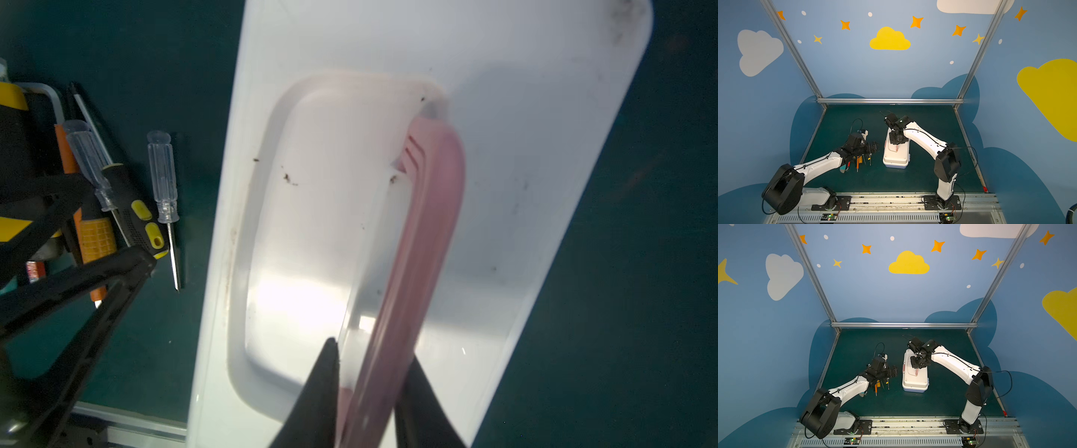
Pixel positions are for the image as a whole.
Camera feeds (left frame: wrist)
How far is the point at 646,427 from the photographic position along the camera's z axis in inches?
10.16

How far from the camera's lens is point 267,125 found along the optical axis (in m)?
0.105

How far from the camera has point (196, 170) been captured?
222 mm

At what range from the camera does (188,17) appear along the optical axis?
0.198 meters

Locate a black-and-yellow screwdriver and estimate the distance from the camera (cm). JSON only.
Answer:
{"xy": [135, 221], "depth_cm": 22.3}

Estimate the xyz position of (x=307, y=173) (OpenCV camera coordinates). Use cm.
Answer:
(-2.3, -1.6, 11.0)

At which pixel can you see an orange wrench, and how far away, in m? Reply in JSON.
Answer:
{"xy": [95, 236], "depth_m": 0.224}

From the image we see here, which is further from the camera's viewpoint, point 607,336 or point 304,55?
point 607,336

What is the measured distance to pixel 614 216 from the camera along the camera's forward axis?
217mm

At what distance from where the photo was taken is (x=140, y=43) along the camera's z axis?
0.203m

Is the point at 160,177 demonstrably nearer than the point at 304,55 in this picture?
No

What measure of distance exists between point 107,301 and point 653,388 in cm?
44.6

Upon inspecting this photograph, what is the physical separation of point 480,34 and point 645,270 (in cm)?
27.9

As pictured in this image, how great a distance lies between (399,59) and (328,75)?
0.089ft

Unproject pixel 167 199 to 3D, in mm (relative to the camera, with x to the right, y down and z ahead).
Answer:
(-174, -10, 226)

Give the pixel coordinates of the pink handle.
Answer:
[431,240]

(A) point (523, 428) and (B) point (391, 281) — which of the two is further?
(A) point (523, 428)

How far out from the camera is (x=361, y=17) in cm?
8.9

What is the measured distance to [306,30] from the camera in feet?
0.304

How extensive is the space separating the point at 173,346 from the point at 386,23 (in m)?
0.328
